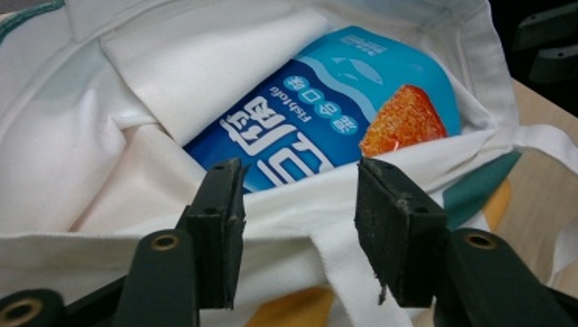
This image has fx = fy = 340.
I'm trying to figure out if the spot at column 64, row 231 or the spot at column 362, row 73 is closer to the camera. Which?
Options: the spot at column 64, row 231 | the spot at column 362, row 73
Answer:
the spot at column 64, row 231
From the camera, how far is the spot at column 279, row 53?
Options: 3 centimetres | 6 centimetres | 12 centimetres | 23 centimetres
Answer:
23 centimetres
Depth estimate for the spot at column 197, row 248, please.
Options: 2 centimetres | 7 centimetres | 3 centimetres
Answer:
7 centimetres
Estimate the distance from the camera to the spot at column 535, row 251.
Options: 18 centimetres | 31 centimetres | 11 centimetres | 52 centimetres
Answer:
31 centimetres
Is the spot at column 41, row 89 more in the foreground than the spot at column 393, row 270?
Options: Yes | No
Answer:
No
Using depth, how far is the spot at column 64, row 231 from the spot at column 393, row 270?
Options: 14 centimetres | 31 centimetres | 7 centimetres | 3 centimetres
Answer:
14 centimetres
